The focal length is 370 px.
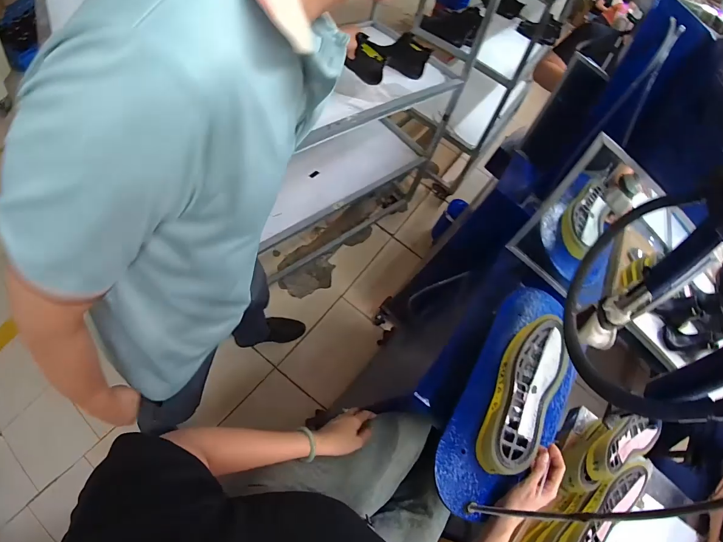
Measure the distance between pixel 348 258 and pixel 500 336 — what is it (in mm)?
1079

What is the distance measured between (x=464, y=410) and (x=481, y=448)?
6.4 centimetres

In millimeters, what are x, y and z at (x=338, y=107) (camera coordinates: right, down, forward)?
(-52, -434, 929)

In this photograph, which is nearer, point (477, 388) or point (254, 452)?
point (254, 452)

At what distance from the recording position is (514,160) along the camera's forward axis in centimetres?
92.6

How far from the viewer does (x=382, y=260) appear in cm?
164.1

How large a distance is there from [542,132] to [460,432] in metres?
0.637

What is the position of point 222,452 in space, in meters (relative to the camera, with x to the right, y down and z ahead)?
(-0.165, 0.238, 0.411)

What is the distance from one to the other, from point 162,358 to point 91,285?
26.8 cm

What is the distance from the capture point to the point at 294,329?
137.3 cm

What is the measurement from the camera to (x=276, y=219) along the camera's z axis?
1.146 meters

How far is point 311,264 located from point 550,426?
1.183 metres

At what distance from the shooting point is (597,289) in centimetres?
76.2

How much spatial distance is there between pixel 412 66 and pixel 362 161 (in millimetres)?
449

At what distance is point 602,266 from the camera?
737mm

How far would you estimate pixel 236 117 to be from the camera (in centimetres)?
18.4

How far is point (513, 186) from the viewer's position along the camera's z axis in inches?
34.18

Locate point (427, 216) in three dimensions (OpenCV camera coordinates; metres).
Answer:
(0.327, -0.261, 1.816)

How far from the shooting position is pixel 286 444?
1.571 feet
